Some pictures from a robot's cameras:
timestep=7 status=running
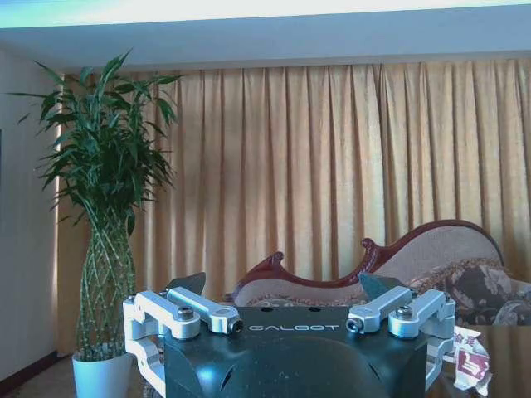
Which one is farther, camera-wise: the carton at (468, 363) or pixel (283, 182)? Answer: pixel (283, 182)
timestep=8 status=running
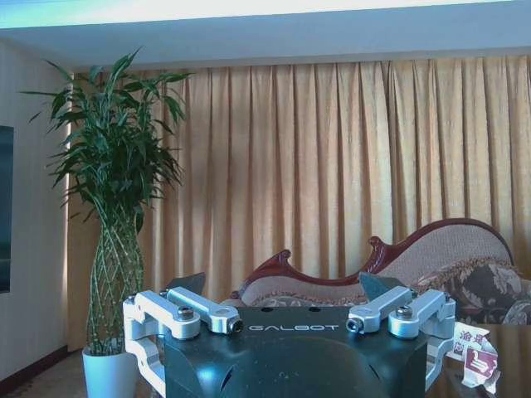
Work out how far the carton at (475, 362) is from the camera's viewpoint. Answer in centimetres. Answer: approximately 53 cm
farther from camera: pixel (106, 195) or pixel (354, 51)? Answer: pixel (354, 51)
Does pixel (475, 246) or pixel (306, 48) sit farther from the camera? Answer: pixel (306, 48)
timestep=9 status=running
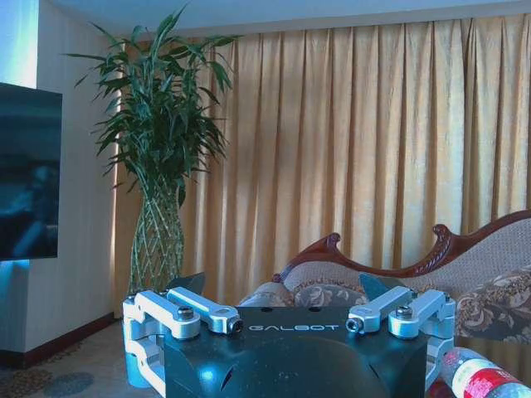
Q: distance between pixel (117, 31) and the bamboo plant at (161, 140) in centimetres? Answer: approximately 122 cm
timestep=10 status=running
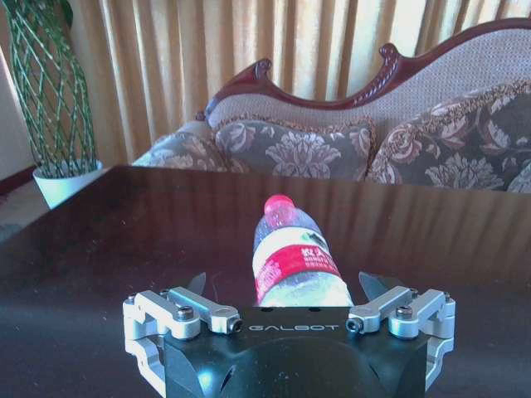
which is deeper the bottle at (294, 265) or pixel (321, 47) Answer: pixel (321, 47)
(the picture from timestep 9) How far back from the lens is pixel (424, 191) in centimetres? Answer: approximately 223 cm
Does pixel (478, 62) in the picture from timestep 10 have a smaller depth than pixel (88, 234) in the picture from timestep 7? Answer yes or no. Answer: yes
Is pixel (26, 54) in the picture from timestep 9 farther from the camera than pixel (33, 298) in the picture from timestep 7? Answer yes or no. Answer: no
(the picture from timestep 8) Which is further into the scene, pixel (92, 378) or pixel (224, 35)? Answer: pixel (224, 35)
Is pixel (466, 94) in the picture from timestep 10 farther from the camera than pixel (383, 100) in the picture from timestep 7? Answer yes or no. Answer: no
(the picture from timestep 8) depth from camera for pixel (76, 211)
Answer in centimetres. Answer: approximately 267 cm
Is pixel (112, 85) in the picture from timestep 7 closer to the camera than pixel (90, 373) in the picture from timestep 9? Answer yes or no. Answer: no
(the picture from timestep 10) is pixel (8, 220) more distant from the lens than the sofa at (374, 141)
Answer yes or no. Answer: yes
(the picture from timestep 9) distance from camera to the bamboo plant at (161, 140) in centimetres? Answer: approximately 181 cm
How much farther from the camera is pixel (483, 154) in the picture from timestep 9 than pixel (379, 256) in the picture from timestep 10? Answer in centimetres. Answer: 185 cm
